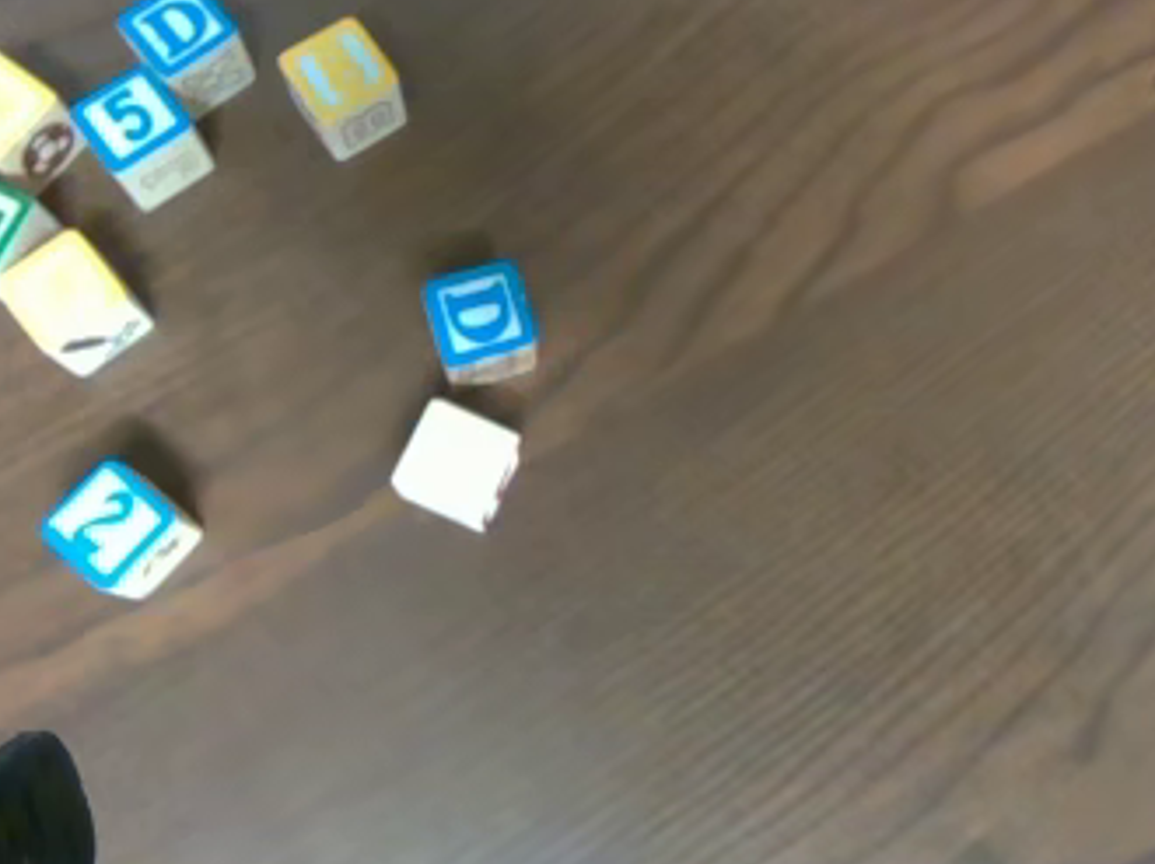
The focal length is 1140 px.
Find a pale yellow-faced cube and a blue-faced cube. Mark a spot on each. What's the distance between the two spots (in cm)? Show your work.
Pale yellow-faced cube: at (344, 89), depth: about 39.0 cm
Blue-faced cube: at (120, 529), depth: about 34.3 cm
Gap across the image: about 15.7 cm
Depth gap = 39.0 - 34.3 = 4.7 cm
Straight-line distance = sqrt(gap across the image^2 + depth gap^2) = sqrt(15.7^2 + 4.7^2) = 16.4 cm
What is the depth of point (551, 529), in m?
0.385
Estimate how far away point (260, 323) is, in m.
0.398
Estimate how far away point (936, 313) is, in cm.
41.6
